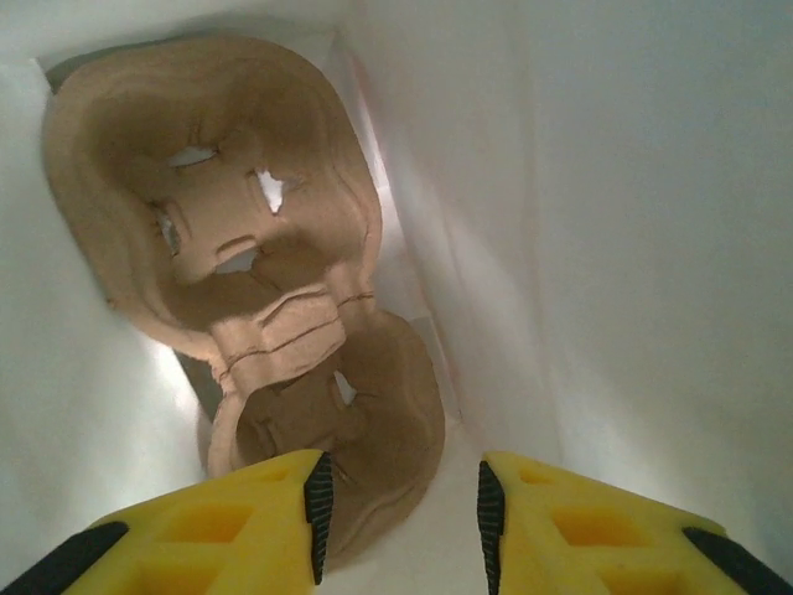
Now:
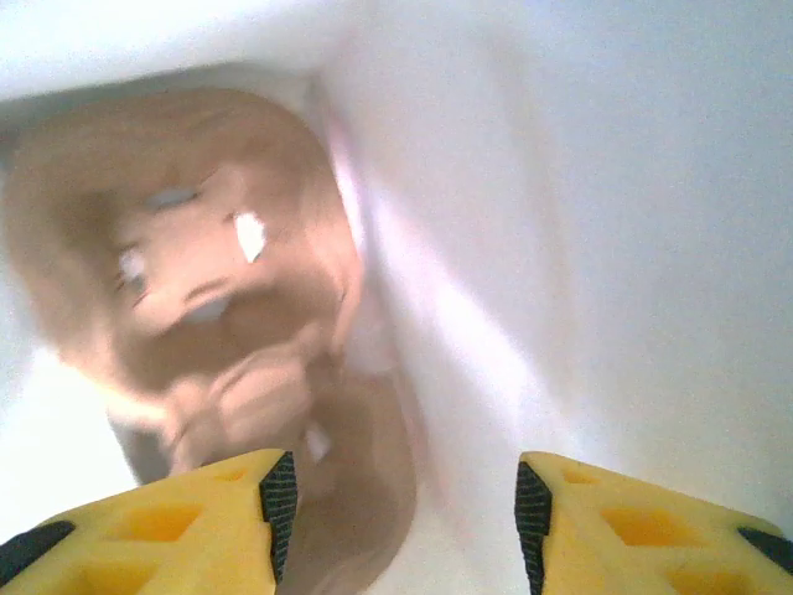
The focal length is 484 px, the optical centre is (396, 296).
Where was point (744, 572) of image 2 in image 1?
on the gripper
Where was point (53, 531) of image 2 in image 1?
on the gripper
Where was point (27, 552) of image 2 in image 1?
on the gripper
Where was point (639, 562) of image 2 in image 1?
on the gripper
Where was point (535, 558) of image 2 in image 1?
on the gripper
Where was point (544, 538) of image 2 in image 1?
on the gripper
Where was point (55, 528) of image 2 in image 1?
on the gripper
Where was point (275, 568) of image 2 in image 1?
on the gripper
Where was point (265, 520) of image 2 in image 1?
on the gripper
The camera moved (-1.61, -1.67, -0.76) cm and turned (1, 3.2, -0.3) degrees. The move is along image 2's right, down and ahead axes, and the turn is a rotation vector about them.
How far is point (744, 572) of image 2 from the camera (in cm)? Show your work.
Same point in image 1: it moves with the camera, so can't triangulate
Depth ≈ 5.4 cm
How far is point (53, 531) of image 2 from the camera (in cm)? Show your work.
Same point in image 1: it moves with the camera, so can't triangulate
Depth ≈ 6.1 cm
